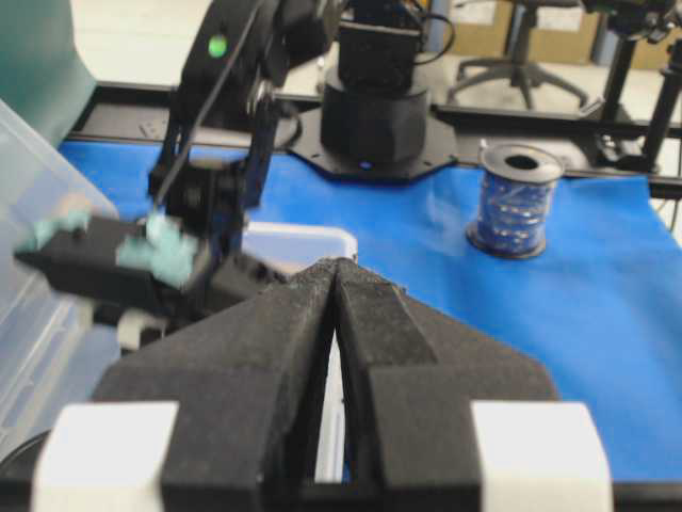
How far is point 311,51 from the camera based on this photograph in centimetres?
46.0

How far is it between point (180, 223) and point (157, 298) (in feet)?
0.222

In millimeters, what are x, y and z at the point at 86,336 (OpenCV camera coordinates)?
(-168, 59, 470)

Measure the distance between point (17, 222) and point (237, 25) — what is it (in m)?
0.209

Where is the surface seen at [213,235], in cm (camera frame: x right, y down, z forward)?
(-6.6, -0.9, 39.0)

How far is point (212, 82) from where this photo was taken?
39.3 centimetres

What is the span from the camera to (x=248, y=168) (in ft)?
1.355

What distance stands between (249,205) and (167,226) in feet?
0.306

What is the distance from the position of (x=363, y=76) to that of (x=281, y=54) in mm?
297

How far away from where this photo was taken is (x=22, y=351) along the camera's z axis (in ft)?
1.432

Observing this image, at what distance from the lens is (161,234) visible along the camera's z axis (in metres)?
0.337

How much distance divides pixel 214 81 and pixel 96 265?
5.23 inches

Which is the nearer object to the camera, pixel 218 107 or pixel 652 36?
pixel 218 107

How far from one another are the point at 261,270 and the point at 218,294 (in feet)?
0.118

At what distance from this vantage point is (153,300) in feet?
1.095

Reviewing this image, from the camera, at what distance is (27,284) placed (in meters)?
0.457

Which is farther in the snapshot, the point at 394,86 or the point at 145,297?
the point at 394,86

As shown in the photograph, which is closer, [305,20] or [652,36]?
[305,20]

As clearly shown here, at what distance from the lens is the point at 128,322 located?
1.172 feet

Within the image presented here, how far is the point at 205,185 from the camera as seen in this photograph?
0.380 metres

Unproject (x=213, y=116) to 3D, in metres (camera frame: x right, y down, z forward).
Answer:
(-0.069, -0.080, 0.405)
